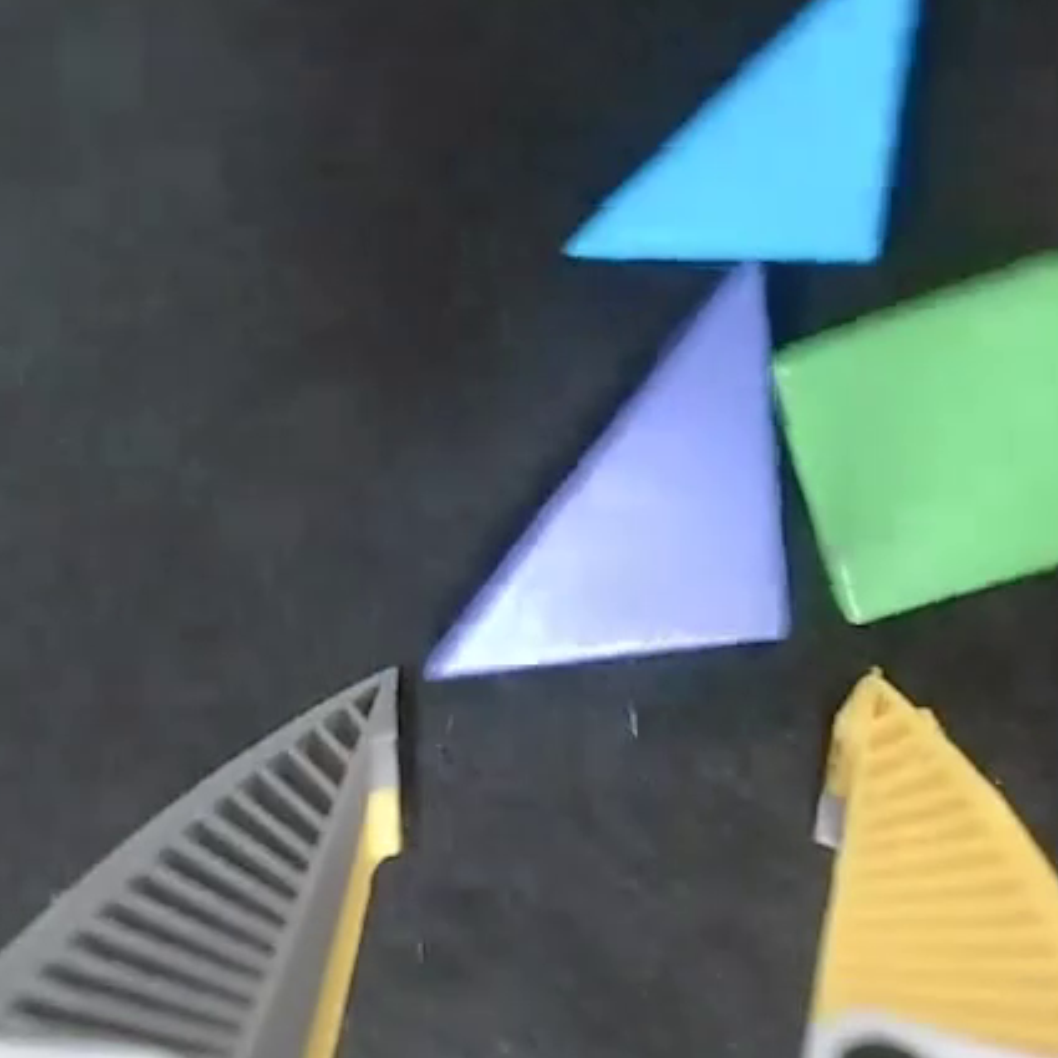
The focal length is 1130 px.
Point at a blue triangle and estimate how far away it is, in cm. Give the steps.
Location: (785, 148)
Endpoints: (729, 82), (882, 239)
Apparent size = √((882 − 729)² + (239 − 82)²) = 219 px
Actual size ≈ 2.4 cm
Depth = focal length × actual size ÷ apparent size = 1130 × 2.4 ÷ 219 = 12.4 cm
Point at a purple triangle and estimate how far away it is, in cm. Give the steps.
Location: (648, 533)
Endpoints: (581, 462), (789, 624)
Apparent size = √((789 − 581)² + (624 − 462)²) = 264 px
Actual size ≈ 3.3 cm
Depth = focal length × actual size ÷ apparent size = 1130 × 3.3 ÷ 264 = 14.1 cm
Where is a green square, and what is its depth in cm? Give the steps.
Location: (959, 434)
Endpoints: (919, 300), (1001, 584)
Apparent size = √((1001 − 919)² + (584 − 300)²) = 296 px
Actual size ≈ 3.5 cm
Depth = focal length × actual size ÷ apparent size = 1130 × 3.5 ÷ 296 = 13.4 cm
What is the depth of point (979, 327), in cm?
12.5
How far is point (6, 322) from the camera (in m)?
0.147
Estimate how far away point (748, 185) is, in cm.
12.4
